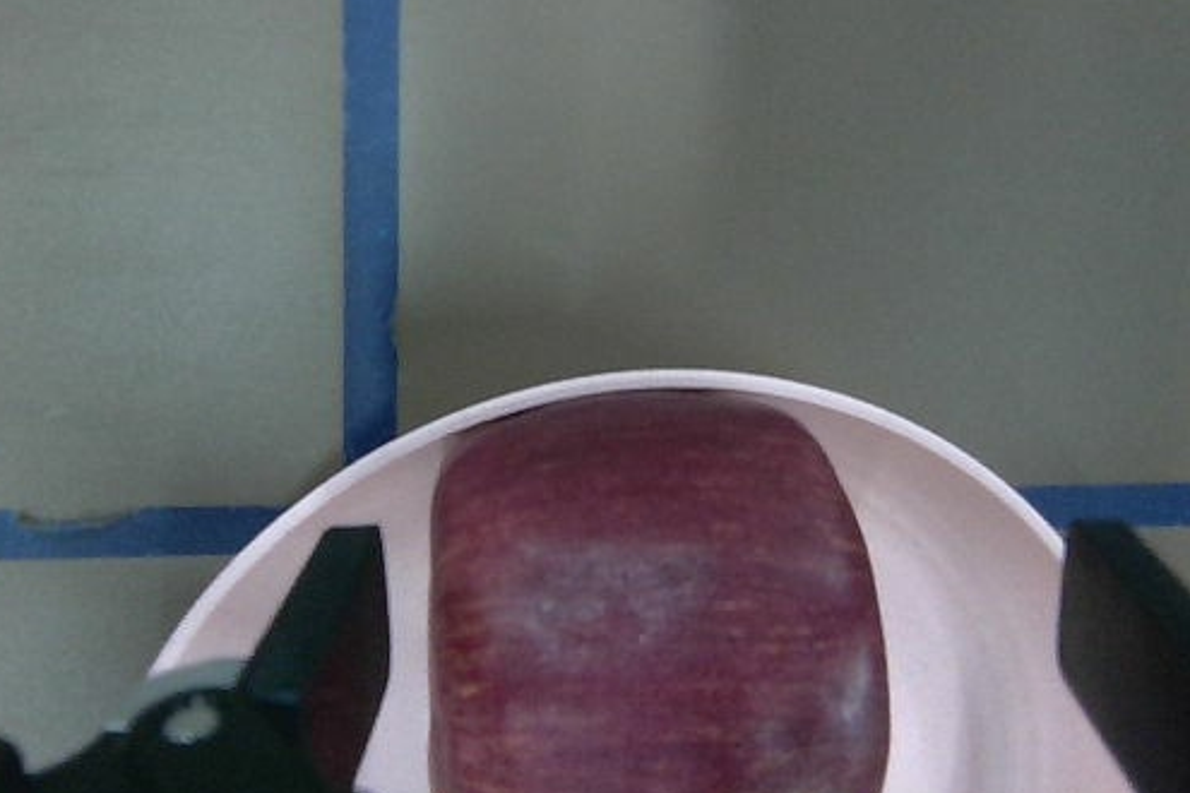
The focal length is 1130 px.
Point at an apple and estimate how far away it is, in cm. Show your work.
Location: (659, 662)
Edge pixels: (431, 627), (881, 627)
Apparent span = 881 − 431 = 450 px
Actual span ≈ 6.2 cm
Depth = focal length × actual span ÷ apparent span = 1130 × 6.2 ÷ 450 = 15.6 cm
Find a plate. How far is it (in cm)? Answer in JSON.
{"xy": [1001, 774], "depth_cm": 23.6}
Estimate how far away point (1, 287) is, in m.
0.20
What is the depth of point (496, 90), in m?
0.21
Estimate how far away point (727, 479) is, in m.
0.16
